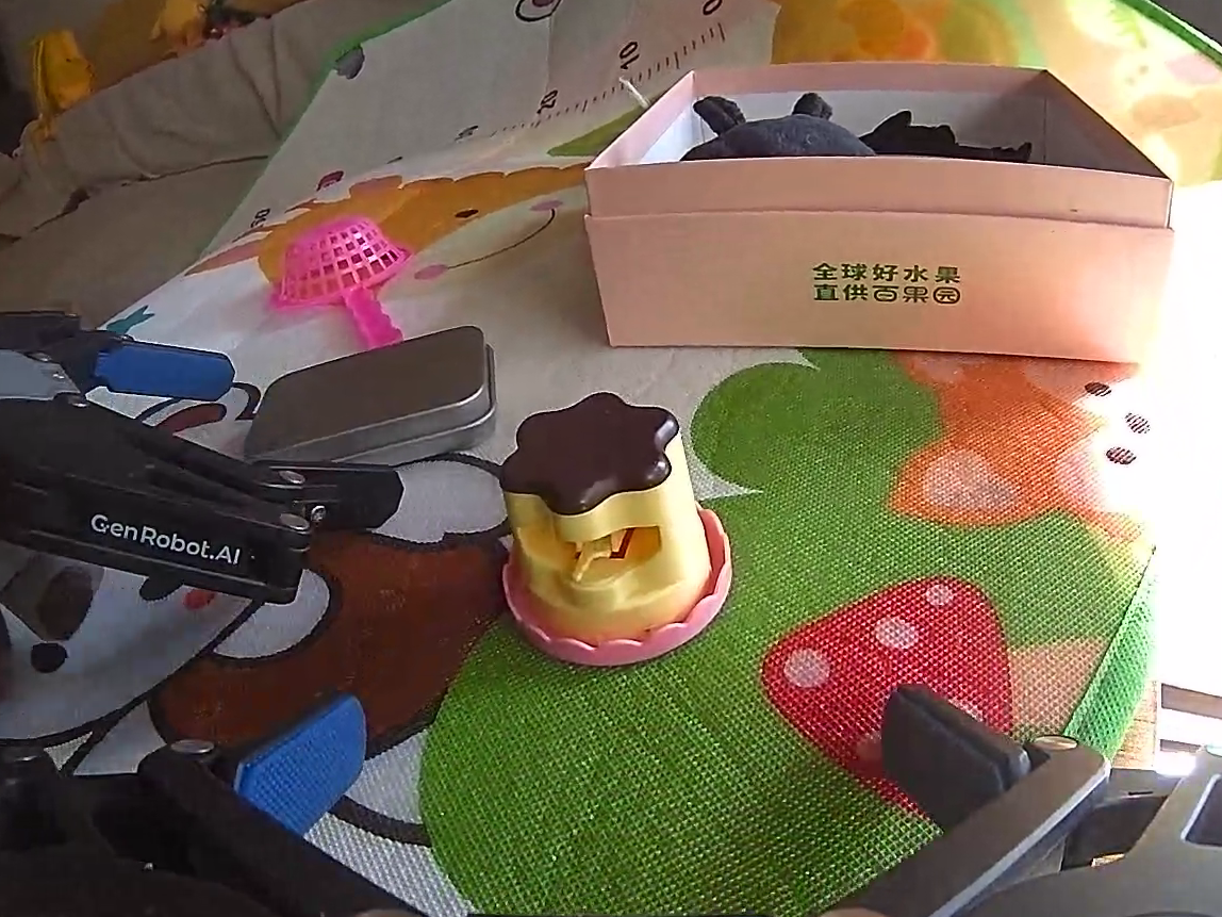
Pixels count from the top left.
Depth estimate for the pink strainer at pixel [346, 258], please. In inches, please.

about 14.7in

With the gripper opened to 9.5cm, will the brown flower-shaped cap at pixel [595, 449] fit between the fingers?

yes

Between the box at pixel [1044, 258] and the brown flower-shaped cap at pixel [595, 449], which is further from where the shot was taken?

the box

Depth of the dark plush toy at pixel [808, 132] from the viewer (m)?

about 0.252m

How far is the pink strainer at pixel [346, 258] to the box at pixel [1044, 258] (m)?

about 0.317m

